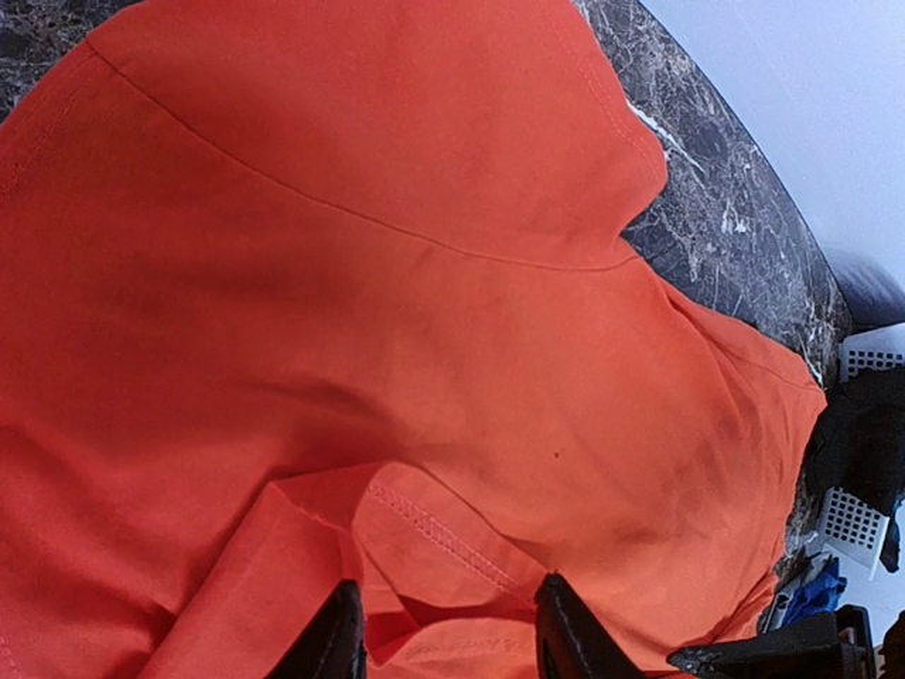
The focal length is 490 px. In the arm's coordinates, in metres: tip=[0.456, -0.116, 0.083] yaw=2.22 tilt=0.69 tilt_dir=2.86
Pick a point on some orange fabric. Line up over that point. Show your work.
Orange fabric: pixel (337, 326)
Where the gripper would land: (361, 528)
Offset right in the picture ≈ 0.000 m
Offset up in the picture ≈ 0.058 m
Picture right, in the arm's axes = (cos(yaw), sin(yaw)) = (cos(2.22), sin(2.22)) = (-0.605, 0.797)
Picture up, in the arm's axes = (-sin(yaw), cos(yaw)) = (-0.797, -0.605)
Move = offset right × picture right + offset up × picture up = 0.000 × (-0.605, 0.797) + 0.058 × (-0.797, -0.605) = (-0.046, -0.035) m
Target = tip + move = (0.456, -0.116) + (-0.046, -0.035) = (0.410, -0.151) m
Length of the move = √((-0.046)² + (-0.035)²) = 0.058 m
Already lined up (within 0.02 m)? 0.058 ≥ 0.02, so no
